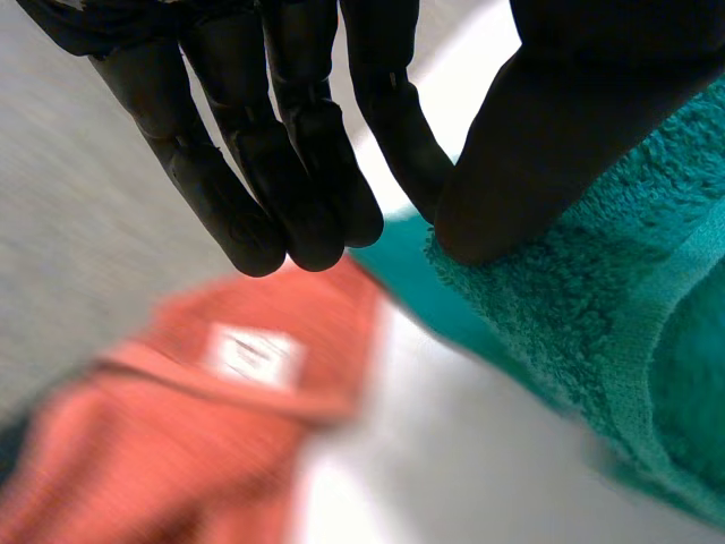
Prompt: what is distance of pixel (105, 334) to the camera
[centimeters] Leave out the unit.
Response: 55.1

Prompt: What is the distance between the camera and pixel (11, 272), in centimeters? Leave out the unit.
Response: 49.4

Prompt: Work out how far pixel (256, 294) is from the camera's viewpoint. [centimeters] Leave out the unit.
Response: 35.3

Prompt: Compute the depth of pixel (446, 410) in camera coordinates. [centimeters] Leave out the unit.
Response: 23.1

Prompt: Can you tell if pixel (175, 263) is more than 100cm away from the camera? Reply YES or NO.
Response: NO.

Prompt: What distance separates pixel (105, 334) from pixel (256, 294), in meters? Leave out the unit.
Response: 0.314

